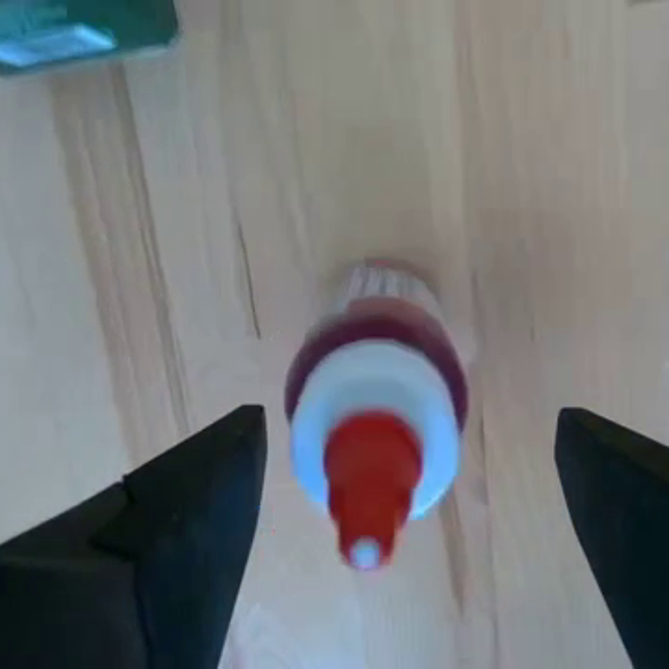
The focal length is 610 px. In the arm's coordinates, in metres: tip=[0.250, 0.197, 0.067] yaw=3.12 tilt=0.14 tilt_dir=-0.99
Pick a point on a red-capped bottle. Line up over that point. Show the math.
Red-capped bottle: at (374, 404)
Spot straight below the gripper: (419, 434)
Error right in the image ~ -0.007 m
Error up in the image ~ 0.013 m
Image right, in the arm's axes = (cos(yaw), sin(yaw)) = (cos(3.12), sin(3.12)) = (-1.000, 0.022)
Image up, in the arm's axes = (-sin(yaw), cos(yaw)) = (-0.022, -1.000)
Move = error right * image right + error up * image up = -0.007 * (-1.000, 0.022) + 0.013 * (-0.022, -1.000) = (0.007, -0.013) m
Target = tip + move = (0.250, 0.197) + (0.007, -0.013) = (0.257, 0.184) m
Length of the move = sqrt(0.007**2 + (-0.013)**2) = 0.015 m
Already lined up (within 0.02 m)? 0.015 < 0.02, so yes
